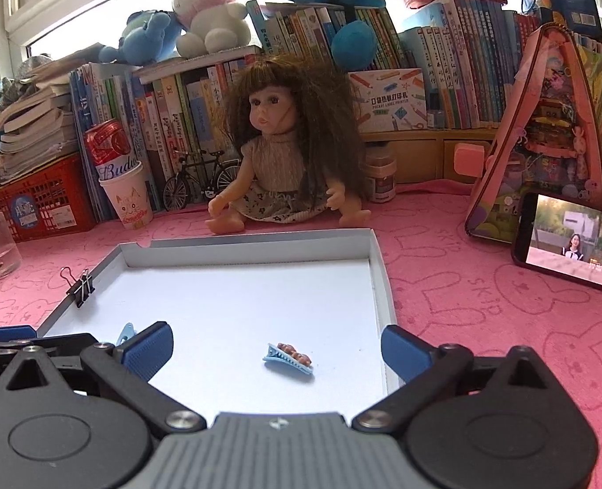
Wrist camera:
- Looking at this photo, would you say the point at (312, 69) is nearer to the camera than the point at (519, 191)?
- Nope
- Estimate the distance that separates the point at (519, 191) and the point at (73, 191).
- The distance is about 0.683 meters.
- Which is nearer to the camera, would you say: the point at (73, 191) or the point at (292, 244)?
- That would be the point at (292, 244).
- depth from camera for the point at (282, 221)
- Around 0.428 meters.
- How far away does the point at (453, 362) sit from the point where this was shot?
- It's about 0.079 meters away.
